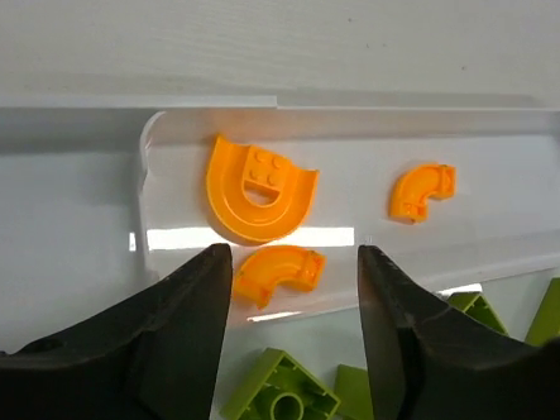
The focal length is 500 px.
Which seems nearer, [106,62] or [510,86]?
[106,62]

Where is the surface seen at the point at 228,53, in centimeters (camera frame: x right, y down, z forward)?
(-2.4, -7.3, 23.1)

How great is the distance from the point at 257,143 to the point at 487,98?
0.148 metres

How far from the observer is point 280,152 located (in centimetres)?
22.7

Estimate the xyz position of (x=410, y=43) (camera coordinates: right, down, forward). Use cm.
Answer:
(7.3, -9.3, 26.9)

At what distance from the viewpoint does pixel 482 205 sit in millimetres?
263

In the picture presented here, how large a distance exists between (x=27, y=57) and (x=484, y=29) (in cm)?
24.7

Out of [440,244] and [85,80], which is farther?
[440,244]

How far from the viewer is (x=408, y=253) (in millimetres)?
241

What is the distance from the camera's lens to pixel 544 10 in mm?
313

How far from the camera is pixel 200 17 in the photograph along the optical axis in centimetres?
23.0

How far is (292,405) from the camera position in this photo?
187 millimetres

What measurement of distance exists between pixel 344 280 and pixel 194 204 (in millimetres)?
76

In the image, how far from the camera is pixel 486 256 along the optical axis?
258 millimetres

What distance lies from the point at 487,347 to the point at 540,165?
0.827 feet

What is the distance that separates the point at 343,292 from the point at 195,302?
131 mm

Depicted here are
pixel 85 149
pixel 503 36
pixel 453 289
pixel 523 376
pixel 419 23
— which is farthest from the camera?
pixel 503 36

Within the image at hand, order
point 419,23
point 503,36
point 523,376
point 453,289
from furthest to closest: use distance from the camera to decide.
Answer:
point 503,36 → point 419,23 → point 453,289 → point 523,376

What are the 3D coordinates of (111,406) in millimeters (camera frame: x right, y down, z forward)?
(-21, 24, 63)

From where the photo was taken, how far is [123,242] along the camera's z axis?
0.655ft

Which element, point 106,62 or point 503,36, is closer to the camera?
point 106,62

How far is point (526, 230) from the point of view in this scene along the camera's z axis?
0.271 m
